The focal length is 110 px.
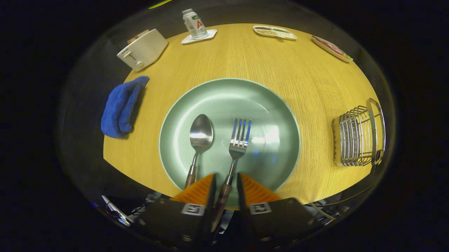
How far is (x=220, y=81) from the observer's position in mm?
162

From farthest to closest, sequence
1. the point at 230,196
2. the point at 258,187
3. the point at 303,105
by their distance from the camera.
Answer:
the point at 303,105
the point at 230,196
the point at 258,187

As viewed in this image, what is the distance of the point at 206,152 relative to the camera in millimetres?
166

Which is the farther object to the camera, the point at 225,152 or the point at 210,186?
the point at 225,152

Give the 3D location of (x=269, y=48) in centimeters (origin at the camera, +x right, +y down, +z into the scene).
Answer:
(11.8, -25.9, 22.0)

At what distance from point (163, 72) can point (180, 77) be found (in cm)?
8.7

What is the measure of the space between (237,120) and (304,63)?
0.849 feet

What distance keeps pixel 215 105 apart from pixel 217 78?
0.078 meters

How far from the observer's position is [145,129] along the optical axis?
196mm

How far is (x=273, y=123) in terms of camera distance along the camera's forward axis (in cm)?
15.4

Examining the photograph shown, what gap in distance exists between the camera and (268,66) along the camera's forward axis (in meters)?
0.197

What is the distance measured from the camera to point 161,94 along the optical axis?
0.716 ft

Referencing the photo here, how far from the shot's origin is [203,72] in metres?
0.218

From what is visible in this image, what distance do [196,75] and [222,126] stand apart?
6.00 inches

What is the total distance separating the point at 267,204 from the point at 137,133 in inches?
10.90

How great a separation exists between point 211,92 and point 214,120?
0.180 ft

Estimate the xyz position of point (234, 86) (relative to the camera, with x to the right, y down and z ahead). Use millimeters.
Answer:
(11, -77, 168)

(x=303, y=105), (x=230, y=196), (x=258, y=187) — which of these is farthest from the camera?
(x=303, y=105)

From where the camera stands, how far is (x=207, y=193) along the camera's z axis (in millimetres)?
91

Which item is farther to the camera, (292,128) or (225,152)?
(225,152)

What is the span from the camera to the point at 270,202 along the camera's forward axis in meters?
0.064

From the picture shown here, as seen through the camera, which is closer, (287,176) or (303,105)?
(287,176)

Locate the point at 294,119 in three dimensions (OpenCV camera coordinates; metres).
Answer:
(0.089, -0.014, 0.132)
